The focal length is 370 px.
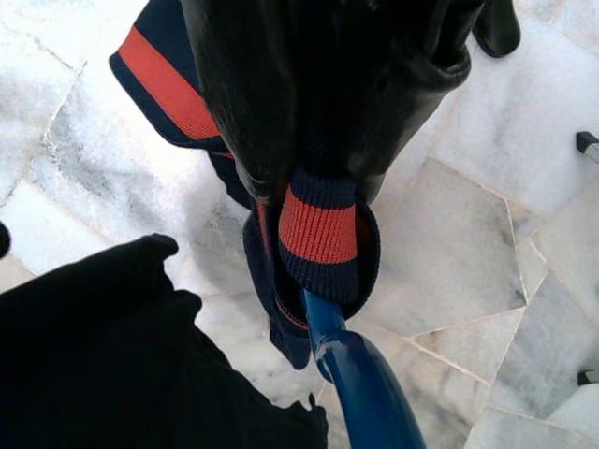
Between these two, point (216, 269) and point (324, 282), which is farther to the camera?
point (216, 269)

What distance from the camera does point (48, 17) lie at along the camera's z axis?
0.573 m

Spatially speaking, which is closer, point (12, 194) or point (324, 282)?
point (324, 282)

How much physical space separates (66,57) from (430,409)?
2.891 feet

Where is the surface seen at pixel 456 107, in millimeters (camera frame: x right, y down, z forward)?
(270, -217, 643)

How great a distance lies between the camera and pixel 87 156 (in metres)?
0.603

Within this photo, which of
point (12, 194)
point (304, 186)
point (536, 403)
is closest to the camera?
point (304, 186)

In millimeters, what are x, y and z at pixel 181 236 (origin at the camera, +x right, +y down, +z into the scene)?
(-201, 7, 626)

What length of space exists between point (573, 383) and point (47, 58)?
1111 millimetres

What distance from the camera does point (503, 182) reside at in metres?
0.667

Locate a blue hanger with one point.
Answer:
(360,383)

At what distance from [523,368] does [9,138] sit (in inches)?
39.31

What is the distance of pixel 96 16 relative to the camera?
577mm

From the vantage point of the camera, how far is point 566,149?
668 millimetres

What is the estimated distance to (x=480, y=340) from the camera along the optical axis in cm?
70.1

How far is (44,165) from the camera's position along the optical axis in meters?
0.599

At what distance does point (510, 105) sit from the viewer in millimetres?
650

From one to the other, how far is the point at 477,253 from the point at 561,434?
42.2 cm
